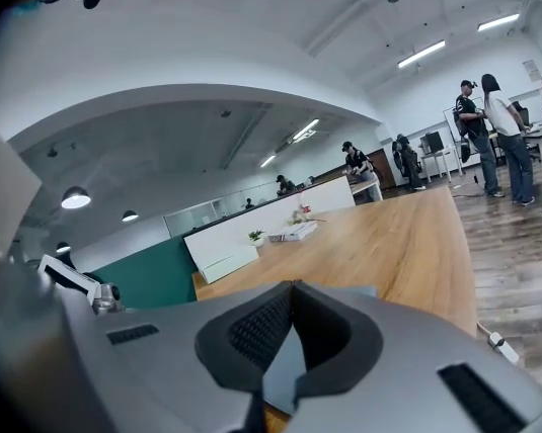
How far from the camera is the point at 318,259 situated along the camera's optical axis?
0.435m

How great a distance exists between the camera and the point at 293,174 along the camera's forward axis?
5.476 m

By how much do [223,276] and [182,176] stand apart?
5470mm

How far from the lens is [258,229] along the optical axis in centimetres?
103.7

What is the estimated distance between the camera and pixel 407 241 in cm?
29.1

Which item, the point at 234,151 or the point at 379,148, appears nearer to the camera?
the point at 379,148

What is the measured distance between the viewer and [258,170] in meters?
5.590

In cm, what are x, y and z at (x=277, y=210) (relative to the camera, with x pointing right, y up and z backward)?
(4.4, 4.1, -112.6)

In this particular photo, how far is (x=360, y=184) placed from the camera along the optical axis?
228.0 cm

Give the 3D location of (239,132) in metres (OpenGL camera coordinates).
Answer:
(-0.954, 2.408, -4.048)

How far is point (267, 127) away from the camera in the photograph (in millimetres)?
4238

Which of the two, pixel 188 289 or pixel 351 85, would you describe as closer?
pixel 188 289

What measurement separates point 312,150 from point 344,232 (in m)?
5.350

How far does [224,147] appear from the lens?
14.913ft

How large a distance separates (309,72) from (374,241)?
2843 mm

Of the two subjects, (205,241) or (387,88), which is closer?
(205,241)

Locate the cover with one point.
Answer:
(355, 290)

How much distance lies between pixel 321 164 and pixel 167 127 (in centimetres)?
470.0
